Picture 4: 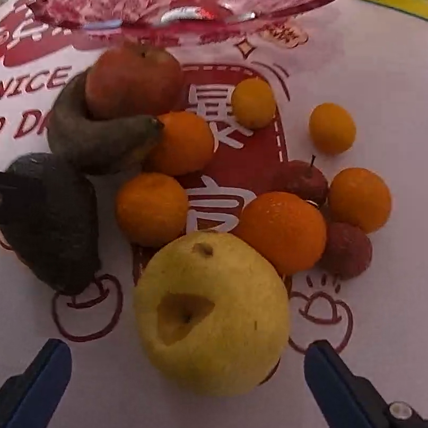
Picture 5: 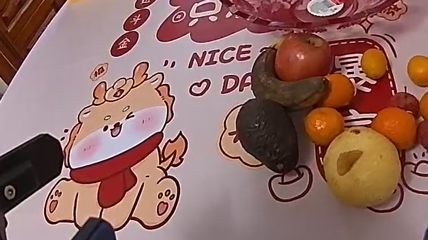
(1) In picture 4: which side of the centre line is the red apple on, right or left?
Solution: left
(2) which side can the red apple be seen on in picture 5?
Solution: right
